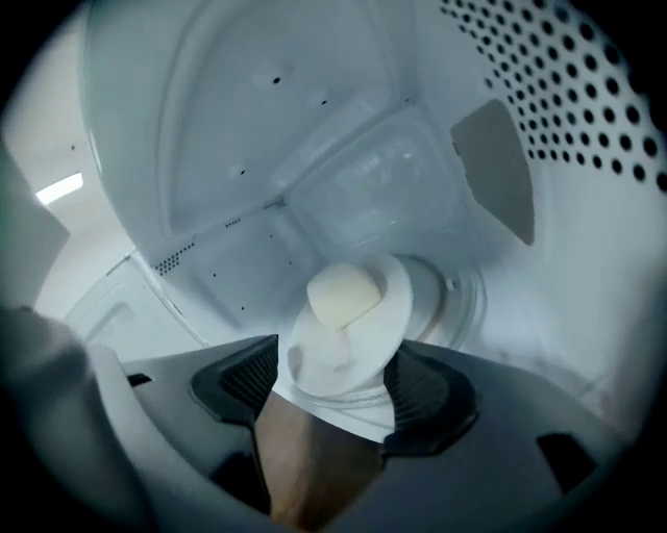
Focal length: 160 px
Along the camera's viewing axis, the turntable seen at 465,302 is 10.0 cm out.
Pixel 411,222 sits 24.5 cm from the camera.
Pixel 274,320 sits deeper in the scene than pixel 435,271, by 8.8 cm.
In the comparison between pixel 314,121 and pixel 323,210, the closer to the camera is pixel 314,121.
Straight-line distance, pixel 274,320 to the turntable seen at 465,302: 24.5 cm.
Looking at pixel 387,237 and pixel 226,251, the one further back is pixel 387,237.
